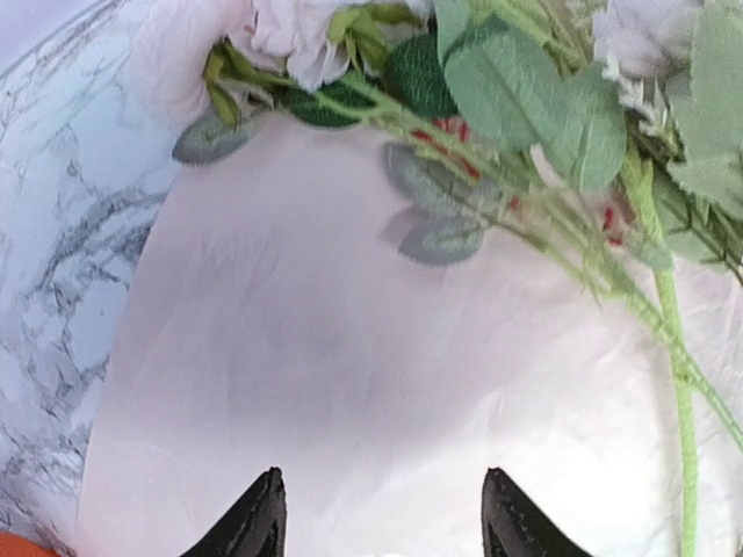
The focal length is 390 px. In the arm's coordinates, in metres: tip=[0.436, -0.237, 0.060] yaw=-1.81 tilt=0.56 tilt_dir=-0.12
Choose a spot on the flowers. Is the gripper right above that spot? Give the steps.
Flowers: pixel (511, 94)
Going straight down, the gripper lands at: (392, 442)
Error right in the image ≈ 0.041 m
Error up in the image ≈ 0.110 m
Image right, in the arm's axes = (cos(yaw), sin(yaw)) = (cos(-1.81), sin(-1.81)) = (-0.237, -0.972)
Image up, in the arm's axes = (-sin(yaw), cos(yaw)) = (0.972, -0.237)
Move = error right · image right + error up · image up = 0.041 · (-0.237, -0.972) + 0.110 · (0.972, -0.237) = (0.097, -0.066) m
Target = tip + move = (0.436, -0.237) + (0.097, -0.066) = (0.533, -0.303) m
Length of the move = √(0.097² + (-0.066)²) = 0.117 m
Lined up (within 0.02 m)? 0.117 ≥ 0.02, so no
